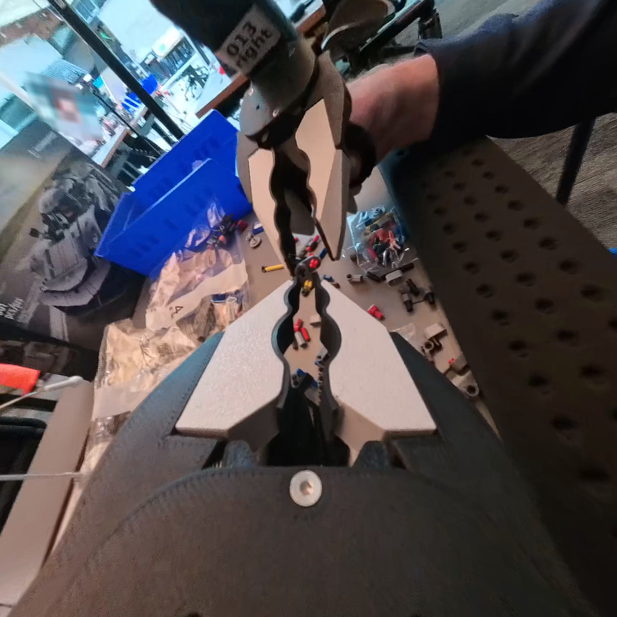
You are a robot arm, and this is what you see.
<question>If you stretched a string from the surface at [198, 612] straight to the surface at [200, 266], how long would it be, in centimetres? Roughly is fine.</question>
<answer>42</answer>
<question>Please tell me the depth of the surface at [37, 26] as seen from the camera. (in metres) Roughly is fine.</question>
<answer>3.98</answer>
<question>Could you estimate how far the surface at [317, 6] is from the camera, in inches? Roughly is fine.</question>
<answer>42</answer>
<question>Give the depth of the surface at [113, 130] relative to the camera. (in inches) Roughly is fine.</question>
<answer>96</answer>
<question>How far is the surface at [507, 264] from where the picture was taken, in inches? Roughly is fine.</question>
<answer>7</answer>
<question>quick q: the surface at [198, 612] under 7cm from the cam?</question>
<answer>Yes.</answer>
